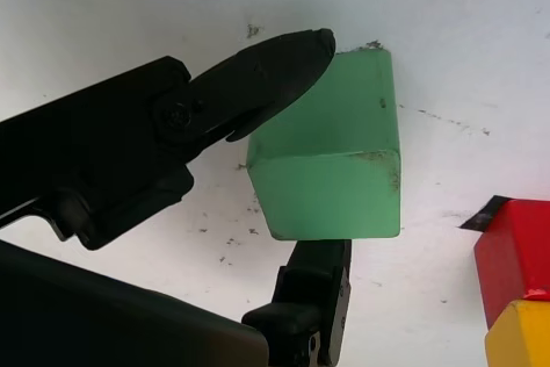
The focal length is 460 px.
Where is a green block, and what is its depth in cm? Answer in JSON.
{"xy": [324, 160], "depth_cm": 14.2}
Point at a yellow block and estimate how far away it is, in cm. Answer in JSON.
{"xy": [537, 342], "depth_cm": 17.5}
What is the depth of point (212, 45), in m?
0.166
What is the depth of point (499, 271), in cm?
21.3
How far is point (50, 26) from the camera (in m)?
0.170
